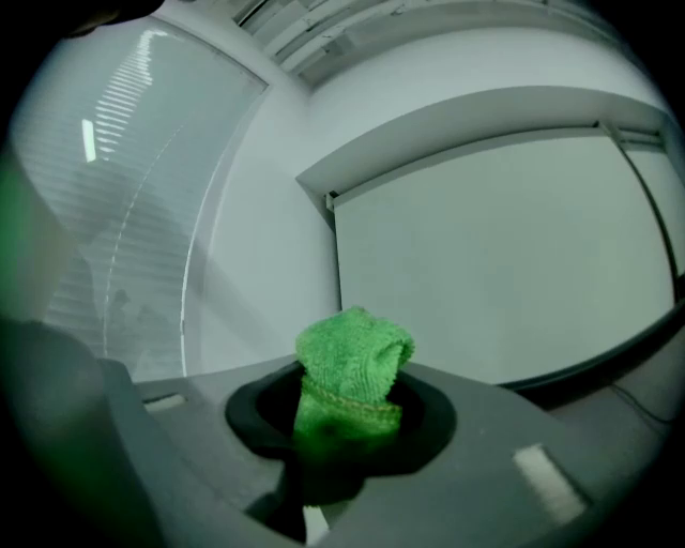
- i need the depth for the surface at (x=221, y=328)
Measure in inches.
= 10.9
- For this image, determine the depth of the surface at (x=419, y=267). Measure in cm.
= 42.1
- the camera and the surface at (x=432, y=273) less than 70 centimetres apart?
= Yep
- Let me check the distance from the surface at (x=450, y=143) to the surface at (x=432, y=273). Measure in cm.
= 46.4
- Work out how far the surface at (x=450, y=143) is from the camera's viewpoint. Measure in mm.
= 408
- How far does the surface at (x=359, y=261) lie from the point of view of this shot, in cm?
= 52.9
